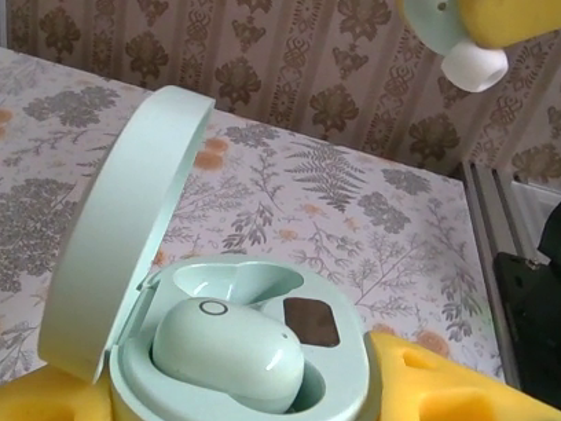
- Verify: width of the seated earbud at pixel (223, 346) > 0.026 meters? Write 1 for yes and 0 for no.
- 0
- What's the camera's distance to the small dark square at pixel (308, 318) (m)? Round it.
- 0.09 meters
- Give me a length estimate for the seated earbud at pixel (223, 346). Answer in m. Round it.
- 0.02 meters
